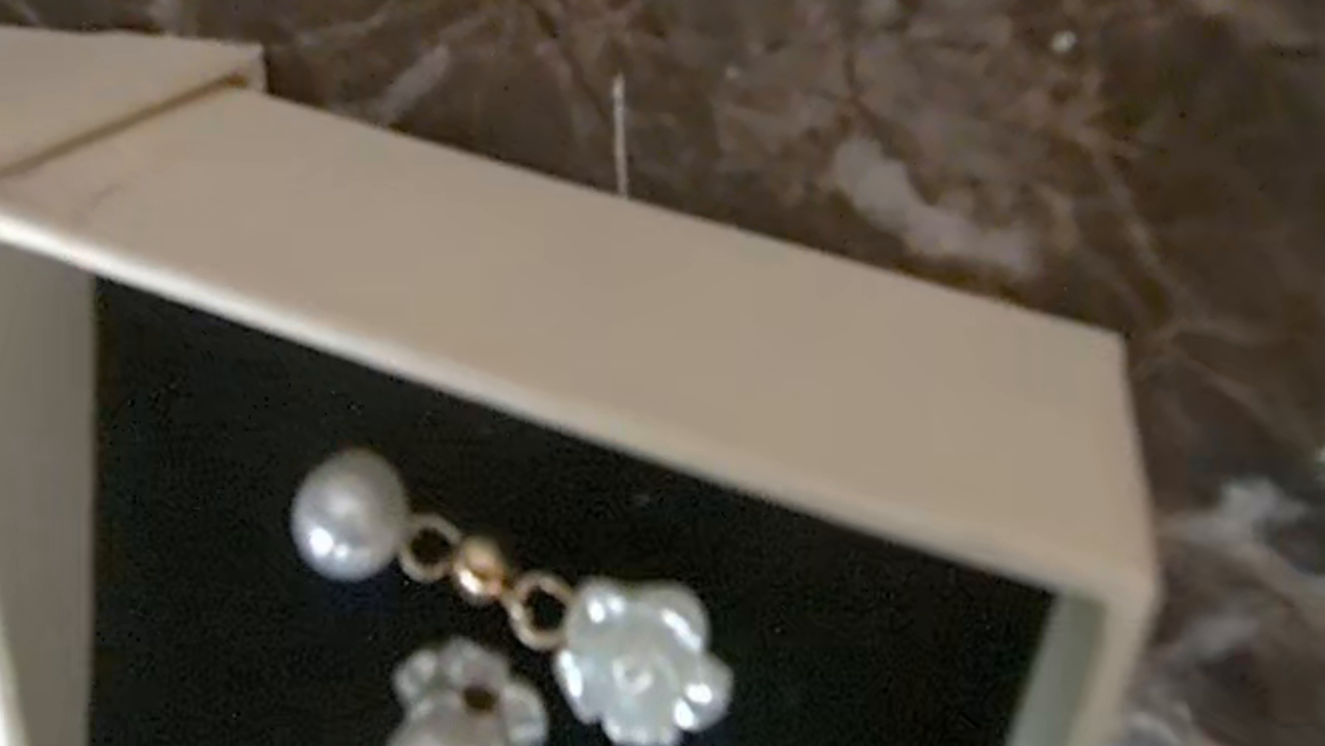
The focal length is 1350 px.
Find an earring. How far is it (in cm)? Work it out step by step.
Pixel: (630, 634)
Opposite edges: (313, 471), (725, 708)
Size in the image = sqrt((725 - 313)**2 + (708 - 471)**2) = 475 px
Actual size ~ 3.2 cm
Depth = focal length * actual size / size in the image = 1350 * 3.2 / 475 = 9.1 cm
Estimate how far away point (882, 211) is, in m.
0.10
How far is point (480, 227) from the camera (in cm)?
9.5
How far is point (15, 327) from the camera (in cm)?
8.9
